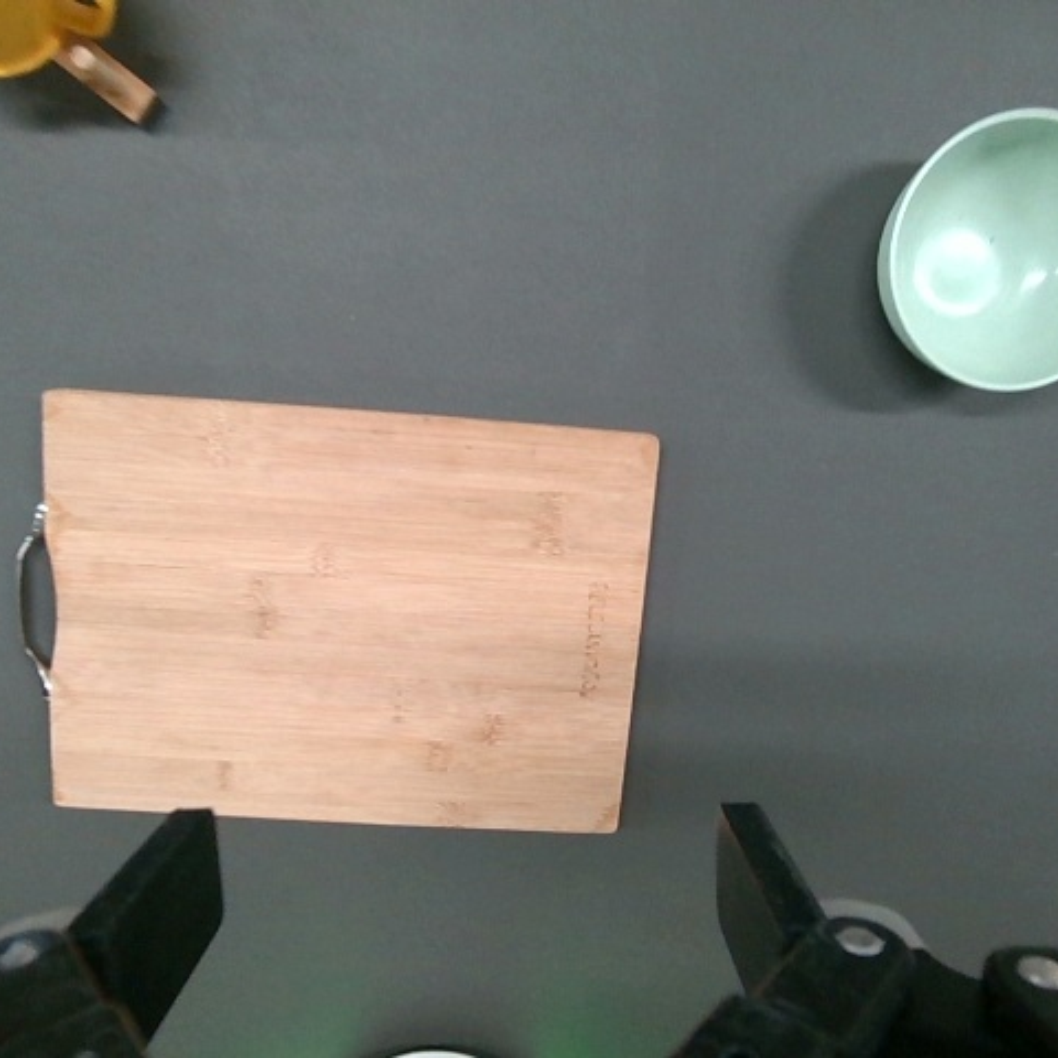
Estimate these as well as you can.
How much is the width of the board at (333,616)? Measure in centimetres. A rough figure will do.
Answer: Around 33 centimetres across.
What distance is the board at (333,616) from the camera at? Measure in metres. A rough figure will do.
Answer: Roughly 0.48 metres from the viewpoint.
